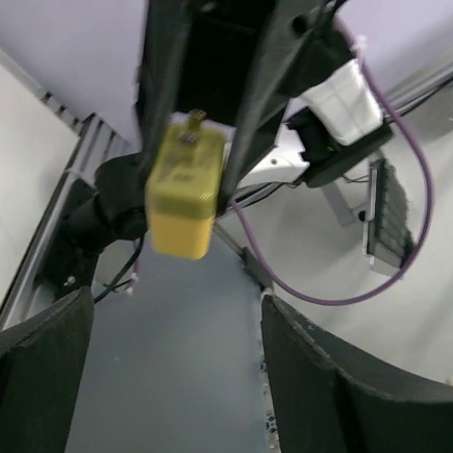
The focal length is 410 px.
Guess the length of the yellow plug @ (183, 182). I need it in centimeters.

6.1

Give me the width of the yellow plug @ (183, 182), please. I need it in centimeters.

2.6

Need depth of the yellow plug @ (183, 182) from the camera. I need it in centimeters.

15.3

